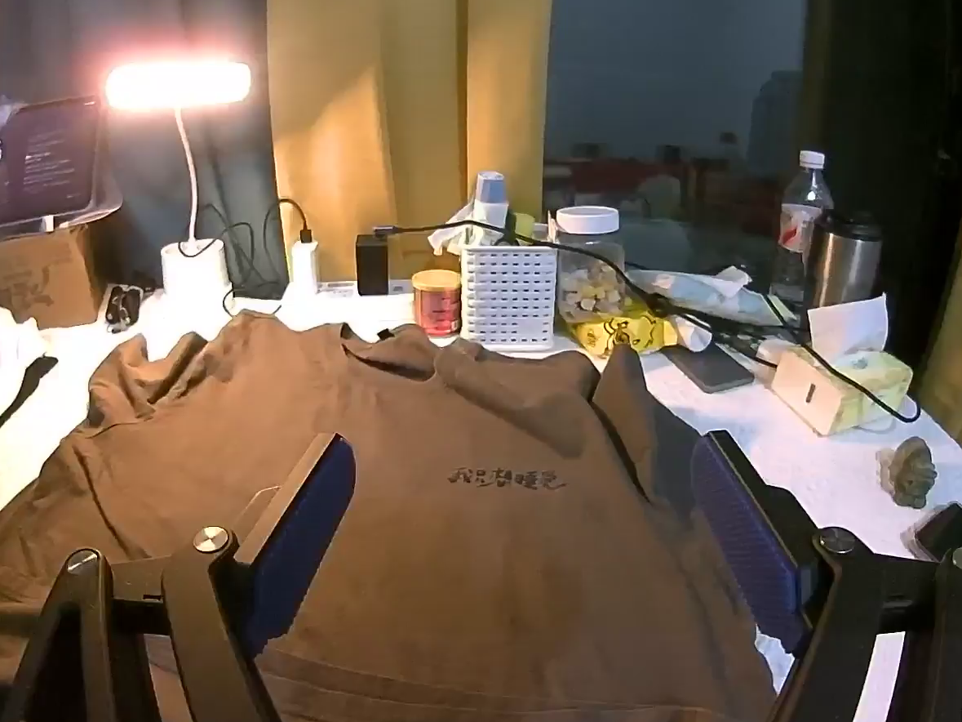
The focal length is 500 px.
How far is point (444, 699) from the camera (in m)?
0.18
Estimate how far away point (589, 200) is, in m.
0.81
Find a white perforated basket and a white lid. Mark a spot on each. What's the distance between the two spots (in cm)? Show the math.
White perforated basket: at (508, 286), depth ≈ 49.9 cm
White lid: at (576, 220), depth ≈ 49.4 cm
Difference across the image ≈ 9.4 cm
Depth difference = 49.9 - 49.4 = 0.5 cm
Total distance = √(difference across the image² + depth difference²) = √(9.4² + 0.5²) = 9.4 cm
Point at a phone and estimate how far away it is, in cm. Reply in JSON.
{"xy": [712, 367], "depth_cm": 48.1}
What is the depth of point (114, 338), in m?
0.45
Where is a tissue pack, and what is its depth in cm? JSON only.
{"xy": [825, 400], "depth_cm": 37.4}
